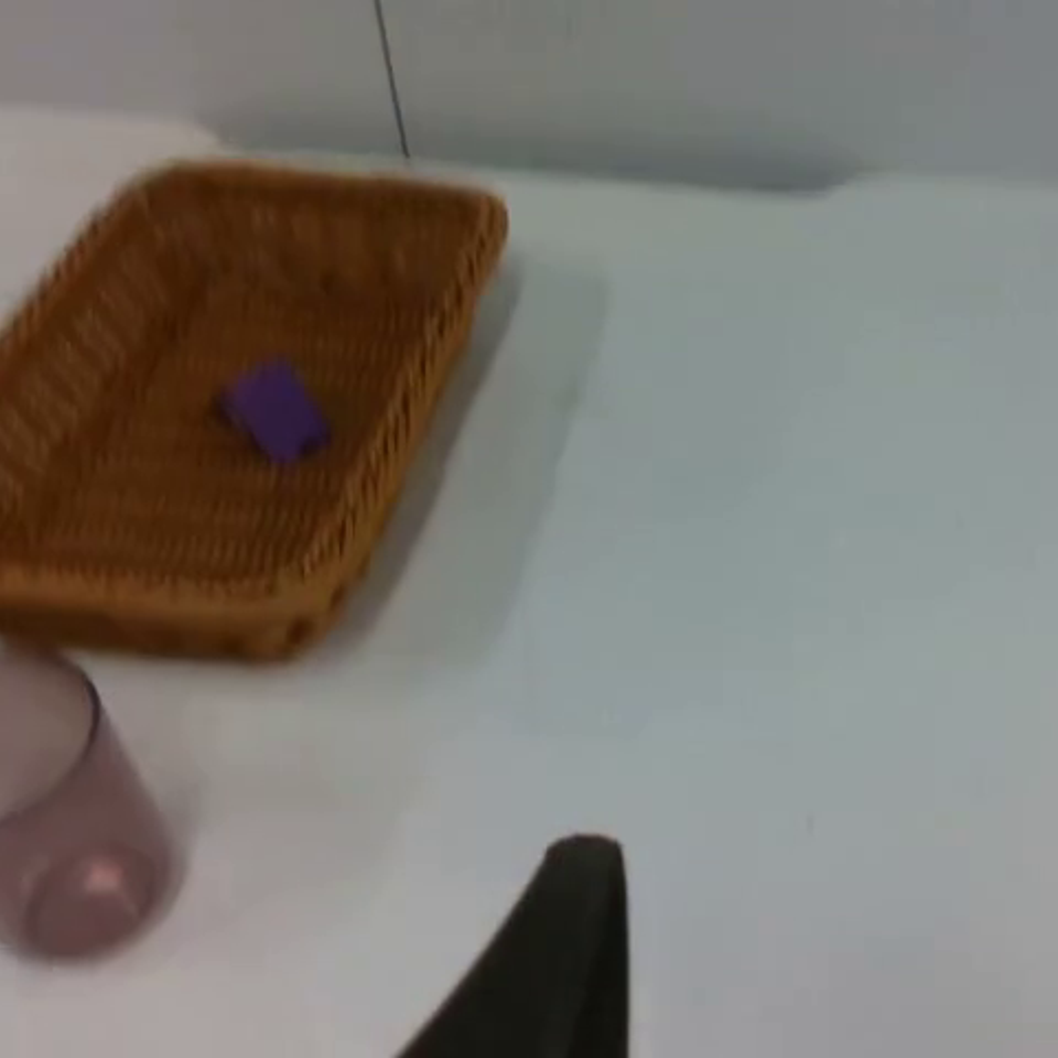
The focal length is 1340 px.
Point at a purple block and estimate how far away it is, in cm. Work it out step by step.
Location: (272, 411)
Edges: (246, 373), (302, 458)
Apparent size = √((302 − 246)² + (458 − 373)²) = 102 px
Actual size ≈ 4.5 cm
Distance from the camera = focal length × actual size / apparent size = 1340 × 4.5 / 102 = 59.1 cm
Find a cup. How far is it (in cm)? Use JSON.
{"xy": [49, 805], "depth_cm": 40.5}
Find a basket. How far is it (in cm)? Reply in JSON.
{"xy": [206, 607], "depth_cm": 50.0}
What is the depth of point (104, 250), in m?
0.66
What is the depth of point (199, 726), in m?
0.52
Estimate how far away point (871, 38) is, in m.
0.75
